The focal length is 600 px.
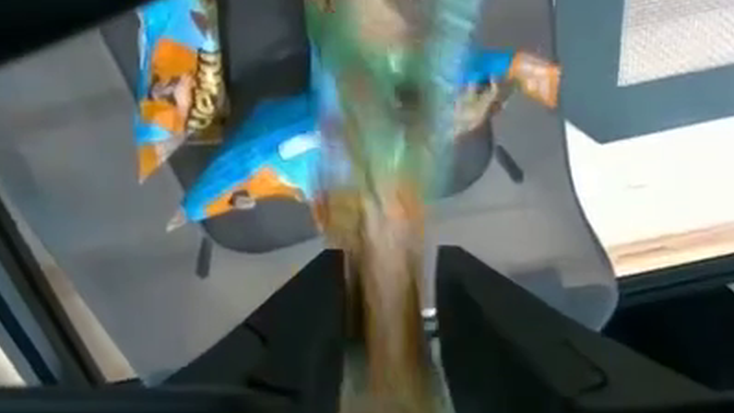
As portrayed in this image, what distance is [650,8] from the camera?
22.5cm

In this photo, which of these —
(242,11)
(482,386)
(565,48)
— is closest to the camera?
(482,386)

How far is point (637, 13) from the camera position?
0.741ft

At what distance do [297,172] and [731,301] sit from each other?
0.264m

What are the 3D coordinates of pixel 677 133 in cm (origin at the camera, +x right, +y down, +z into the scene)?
(13.4, -3.2, 26.2)

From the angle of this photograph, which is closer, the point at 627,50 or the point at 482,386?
the point at 482,386

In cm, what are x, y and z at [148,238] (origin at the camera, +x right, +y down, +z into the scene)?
(-9.0, 1.3, 24.3)

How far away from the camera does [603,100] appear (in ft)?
0.809

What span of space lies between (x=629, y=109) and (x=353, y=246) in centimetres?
19.2

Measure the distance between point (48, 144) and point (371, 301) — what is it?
6.68 inches

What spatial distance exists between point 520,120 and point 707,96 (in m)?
0.083

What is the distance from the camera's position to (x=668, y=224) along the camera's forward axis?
29.4 cm

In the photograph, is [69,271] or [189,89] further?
[69,271]

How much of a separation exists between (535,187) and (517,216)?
1.6 centimetres

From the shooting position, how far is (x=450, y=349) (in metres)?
0.097

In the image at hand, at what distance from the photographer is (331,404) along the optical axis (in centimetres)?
8.5

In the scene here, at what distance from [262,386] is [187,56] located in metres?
0.133

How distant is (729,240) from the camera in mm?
308

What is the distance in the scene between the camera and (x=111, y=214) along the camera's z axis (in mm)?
236

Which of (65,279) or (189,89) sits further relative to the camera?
(65,279)

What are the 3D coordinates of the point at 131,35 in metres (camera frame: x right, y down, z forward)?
(-0.079, -0.057, 0.195)

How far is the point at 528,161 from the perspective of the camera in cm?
25.3

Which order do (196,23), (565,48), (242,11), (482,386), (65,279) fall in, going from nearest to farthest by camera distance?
1. (482,386)
2. (196,23)
3. (242,11)
4. (565,48)
5. (65,279)
